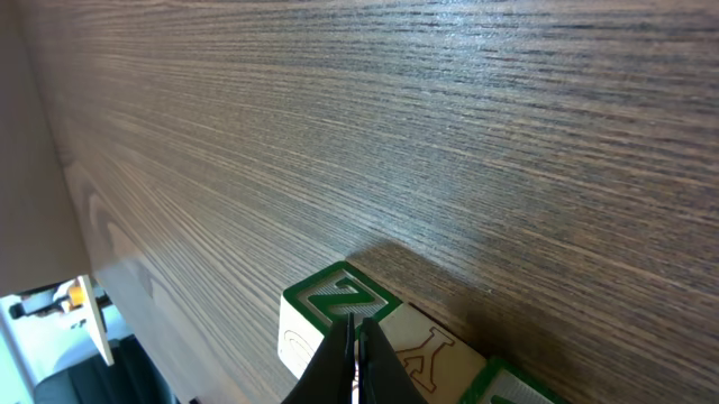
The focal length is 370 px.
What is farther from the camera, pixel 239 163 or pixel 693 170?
pixel 239 163

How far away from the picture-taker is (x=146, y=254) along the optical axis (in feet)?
1.104

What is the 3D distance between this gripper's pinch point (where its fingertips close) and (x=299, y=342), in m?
0.030

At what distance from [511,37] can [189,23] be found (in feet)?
0.504

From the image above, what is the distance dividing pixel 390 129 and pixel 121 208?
349 mm

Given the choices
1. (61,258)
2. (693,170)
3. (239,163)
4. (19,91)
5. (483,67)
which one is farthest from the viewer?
(61,258)

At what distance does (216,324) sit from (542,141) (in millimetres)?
247

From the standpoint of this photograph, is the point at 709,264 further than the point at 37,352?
No

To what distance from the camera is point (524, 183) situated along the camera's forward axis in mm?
85

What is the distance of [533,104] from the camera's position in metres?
0.079

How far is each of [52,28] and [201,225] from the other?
0.993 ft

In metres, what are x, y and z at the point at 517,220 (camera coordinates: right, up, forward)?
(0.039, -0.005, 0.089)

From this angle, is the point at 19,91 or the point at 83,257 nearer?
the point at 19,91

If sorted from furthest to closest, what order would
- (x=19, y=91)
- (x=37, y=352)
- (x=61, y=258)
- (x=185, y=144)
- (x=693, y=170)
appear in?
1. (x=37, y=352)
2. (x=61, y=258)
3. (x=19, y=91)
4. (x=185, y=144)
5. (x=693, y=170)

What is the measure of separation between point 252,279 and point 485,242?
0.457 ft

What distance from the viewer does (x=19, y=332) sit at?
1776 millimetres

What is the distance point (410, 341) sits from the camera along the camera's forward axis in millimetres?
106

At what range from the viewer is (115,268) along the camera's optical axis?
0.470 metres

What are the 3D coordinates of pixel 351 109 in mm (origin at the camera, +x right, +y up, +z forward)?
(-2, 29, 116)

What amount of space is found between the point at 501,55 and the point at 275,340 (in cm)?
17.6

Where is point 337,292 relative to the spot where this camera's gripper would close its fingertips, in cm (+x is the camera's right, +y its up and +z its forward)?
(-0.6, 0.5, 2.6)

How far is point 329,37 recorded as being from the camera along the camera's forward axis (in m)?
0.114

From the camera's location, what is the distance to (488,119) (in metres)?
0.087

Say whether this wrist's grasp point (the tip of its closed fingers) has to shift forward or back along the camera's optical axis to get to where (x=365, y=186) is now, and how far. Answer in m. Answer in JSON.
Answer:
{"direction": "forward", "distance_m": 0.025}

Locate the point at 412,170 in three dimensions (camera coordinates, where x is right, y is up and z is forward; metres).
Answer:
(0.016, 0.009, 0.106)

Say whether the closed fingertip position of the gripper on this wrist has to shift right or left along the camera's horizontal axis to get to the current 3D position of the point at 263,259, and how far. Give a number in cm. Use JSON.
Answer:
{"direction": "left", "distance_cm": 4.6}

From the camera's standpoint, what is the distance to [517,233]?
89 mm
